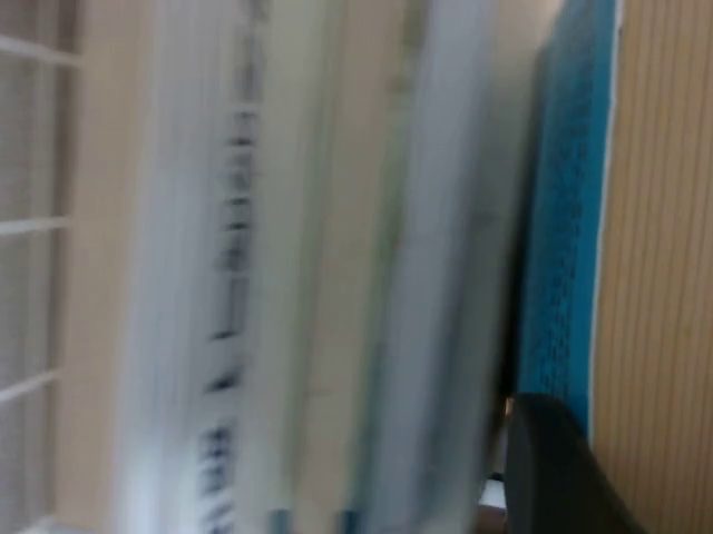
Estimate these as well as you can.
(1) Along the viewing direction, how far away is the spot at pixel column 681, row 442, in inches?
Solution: I'd estimate 3.8 in.
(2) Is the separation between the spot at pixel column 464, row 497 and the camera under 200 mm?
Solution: Yes.
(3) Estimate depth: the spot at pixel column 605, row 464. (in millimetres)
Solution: 98 mm.
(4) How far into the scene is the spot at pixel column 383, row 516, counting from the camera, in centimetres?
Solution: The spot at pixel column 383, row 516 sits about 15.4 cm away.
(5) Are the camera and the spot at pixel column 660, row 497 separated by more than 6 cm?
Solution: Yes.
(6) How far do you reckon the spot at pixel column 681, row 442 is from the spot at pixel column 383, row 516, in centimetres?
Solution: About 7.6 cm, straight-line.
